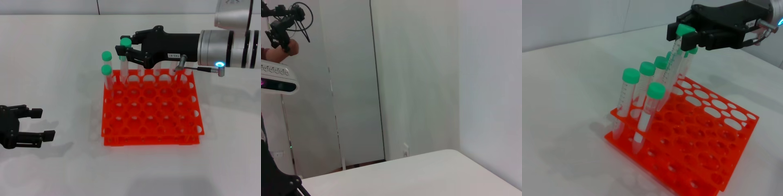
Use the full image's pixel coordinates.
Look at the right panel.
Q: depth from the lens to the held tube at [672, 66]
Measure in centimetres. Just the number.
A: 32.3
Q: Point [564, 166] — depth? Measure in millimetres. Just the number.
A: 307
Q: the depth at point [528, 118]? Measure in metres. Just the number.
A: 0.352
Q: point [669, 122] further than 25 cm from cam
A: Yes.
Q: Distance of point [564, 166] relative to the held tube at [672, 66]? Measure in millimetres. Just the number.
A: 185
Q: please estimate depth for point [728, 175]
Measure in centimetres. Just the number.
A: 31.2
